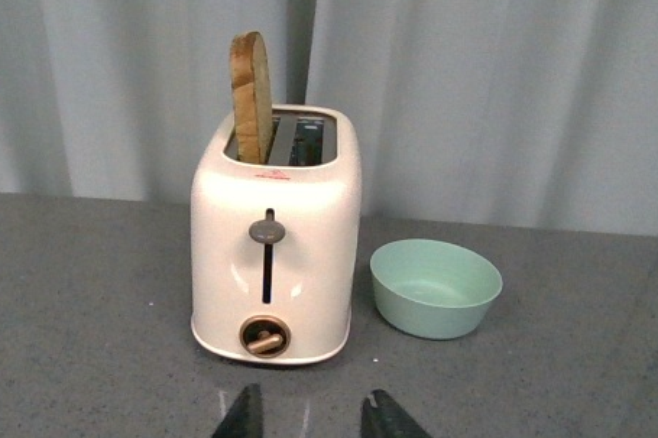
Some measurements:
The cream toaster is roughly 12.0 cm across.
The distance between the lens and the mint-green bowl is 58.8 cm.
